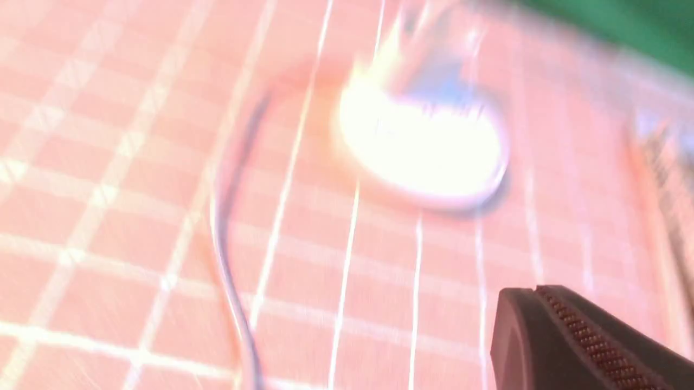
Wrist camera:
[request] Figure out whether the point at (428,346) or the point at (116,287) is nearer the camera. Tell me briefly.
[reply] The nearer one is the point at (116,287).
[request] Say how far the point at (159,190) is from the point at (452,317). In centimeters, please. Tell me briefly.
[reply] roughly 19.5 centimeters
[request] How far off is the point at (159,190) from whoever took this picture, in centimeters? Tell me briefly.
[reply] Estimated at 27.9 centimeters.
